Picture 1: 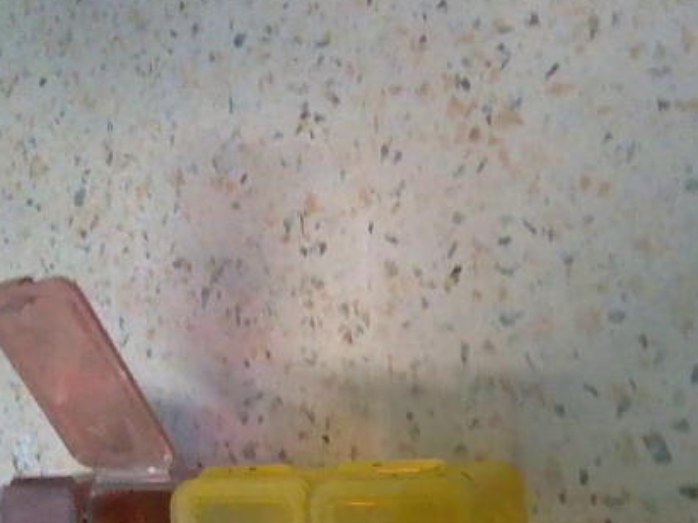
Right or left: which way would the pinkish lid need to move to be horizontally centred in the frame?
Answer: right
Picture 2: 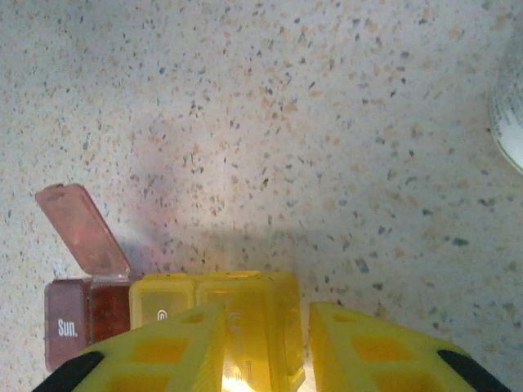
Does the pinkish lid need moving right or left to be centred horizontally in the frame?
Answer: right
